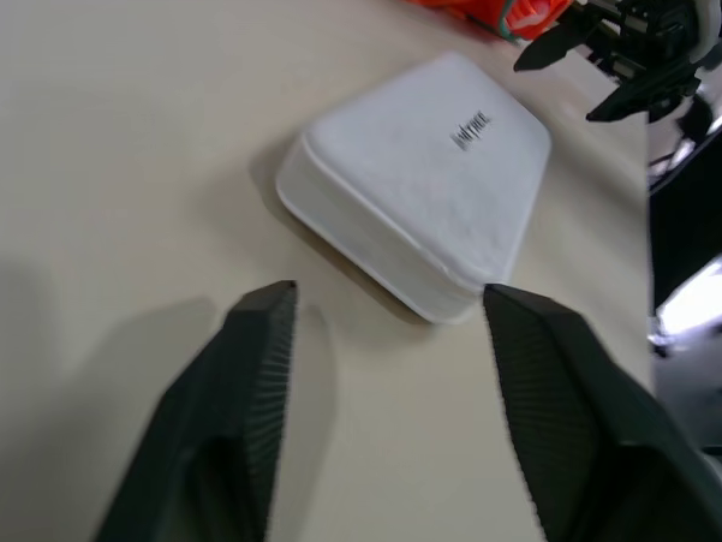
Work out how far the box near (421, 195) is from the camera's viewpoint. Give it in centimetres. roughly 14.7 centimetres
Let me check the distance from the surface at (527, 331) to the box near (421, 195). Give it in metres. roughly 0.076 metres
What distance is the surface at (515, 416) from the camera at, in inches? roughly 3.3 inches
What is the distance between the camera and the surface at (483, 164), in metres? roughly 0.181 metres
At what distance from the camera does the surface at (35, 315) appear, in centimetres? roughly 9.7 centimetres
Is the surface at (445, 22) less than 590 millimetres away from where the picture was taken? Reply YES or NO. YES
